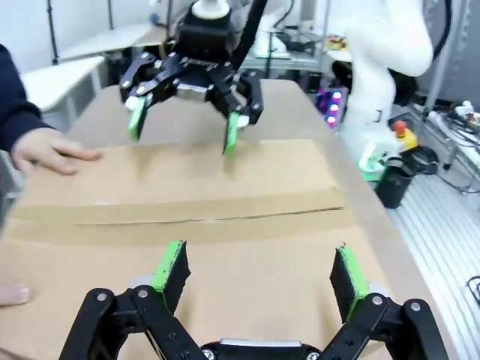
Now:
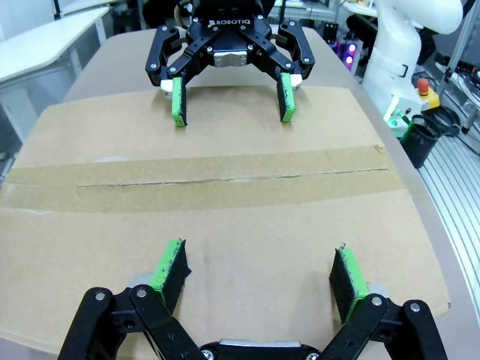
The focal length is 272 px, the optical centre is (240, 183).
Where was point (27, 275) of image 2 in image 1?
[28, 293]
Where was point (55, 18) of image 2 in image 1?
[53, 63]
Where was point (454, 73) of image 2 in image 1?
[431, 112]
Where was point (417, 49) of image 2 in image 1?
[391, 93]
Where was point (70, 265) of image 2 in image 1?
[66, 286]
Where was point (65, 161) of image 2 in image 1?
[63, 202]
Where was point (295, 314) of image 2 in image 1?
[248, 329]
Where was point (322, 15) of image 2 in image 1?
[306, 64]
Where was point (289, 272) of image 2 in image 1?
[245, 296]
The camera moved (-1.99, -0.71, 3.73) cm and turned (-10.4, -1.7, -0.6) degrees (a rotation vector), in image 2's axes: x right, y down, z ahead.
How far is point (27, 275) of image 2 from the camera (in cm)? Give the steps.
In image 1: (28, 293)
Lens distortion: too large to triangulate
Depth ≈ 13.6 cm
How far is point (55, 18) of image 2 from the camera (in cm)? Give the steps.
In image 1: (53, 63)
Lens distortion: too large to triangulate
Depth ≈ 106.1 cm
